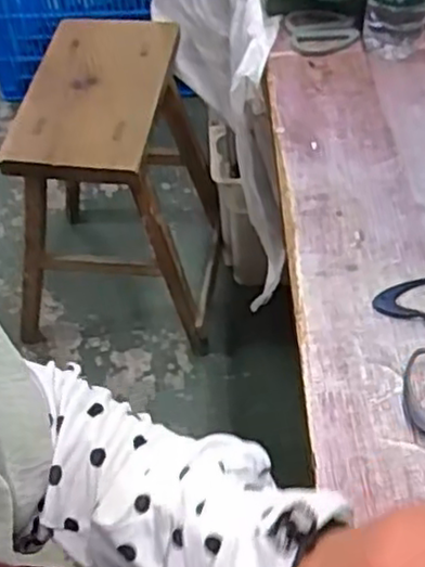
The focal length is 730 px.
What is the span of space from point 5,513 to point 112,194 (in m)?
1.469

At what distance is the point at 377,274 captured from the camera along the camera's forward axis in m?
0.630

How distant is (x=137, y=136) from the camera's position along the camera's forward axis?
113.0cm

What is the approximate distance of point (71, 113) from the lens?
118.1 cm

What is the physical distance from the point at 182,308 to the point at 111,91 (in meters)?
0.416

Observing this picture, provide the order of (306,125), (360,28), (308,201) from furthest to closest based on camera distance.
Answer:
(360,28) > (306,125) > (308,201)

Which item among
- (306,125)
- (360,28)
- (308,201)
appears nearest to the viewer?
(308,201)

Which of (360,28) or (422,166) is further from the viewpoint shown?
(360,28)

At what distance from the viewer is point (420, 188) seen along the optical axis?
0.697 meters

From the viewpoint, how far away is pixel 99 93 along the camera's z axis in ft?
3.855

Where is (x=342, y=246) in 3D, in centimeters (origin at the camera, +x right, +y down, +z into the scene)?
(11.3, -3.1, 64.9)

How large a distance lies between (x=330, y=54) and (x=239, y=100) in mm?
113

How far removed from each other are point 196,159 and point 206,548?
123.0 cm

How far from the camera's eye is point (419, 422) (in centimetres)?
52.6

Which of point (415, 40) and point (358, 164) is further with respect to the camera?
point (415, 40)

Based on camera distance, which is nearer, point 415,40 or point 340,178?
point 340,178

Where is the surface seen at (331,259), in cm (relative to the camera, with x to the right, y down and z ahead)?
(10.2, -1.9, 64.2)

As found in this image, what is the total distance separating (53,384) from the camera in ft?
1.234

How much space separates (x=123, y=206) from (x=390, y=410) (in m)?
1.268

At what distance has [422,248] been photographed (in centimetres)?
64.8

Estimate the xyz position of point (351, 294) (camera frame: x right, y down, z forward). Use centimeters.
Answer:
(11.6, 1.0, 61.7)

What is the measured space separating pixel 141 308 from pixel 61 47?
51.4cm

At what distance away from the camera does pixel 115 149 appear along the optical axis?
113.6 centimetres
